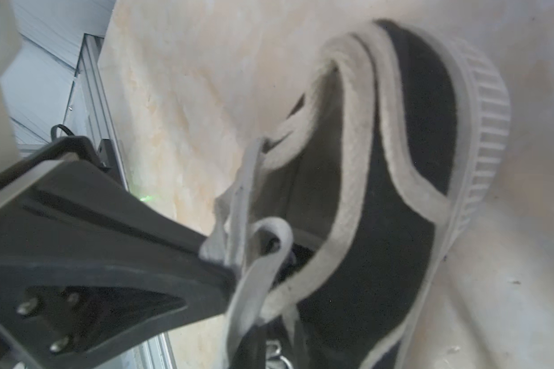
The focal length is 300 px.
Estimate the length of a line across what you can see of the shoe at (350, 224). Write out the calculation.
Physical span ≈ 7.0 cm
Endpoints: (237, 177), (439, 261)
Span in the image = √((439 - 237)² + (261 - 177)²) = 219 px
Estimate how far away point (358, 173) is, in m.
0.08
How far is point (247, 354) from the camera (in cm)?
7.7
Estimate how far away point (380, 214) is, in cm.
8.2
